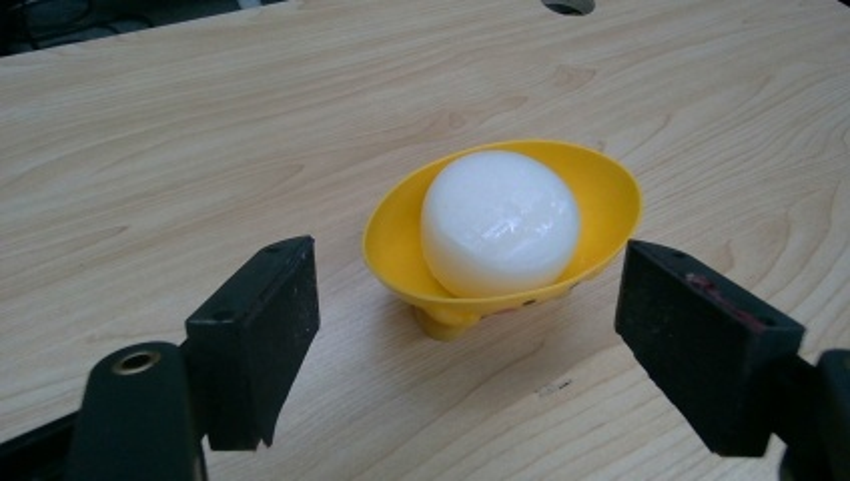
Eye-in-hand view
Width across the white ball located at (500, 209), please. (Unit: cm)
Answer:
6.3
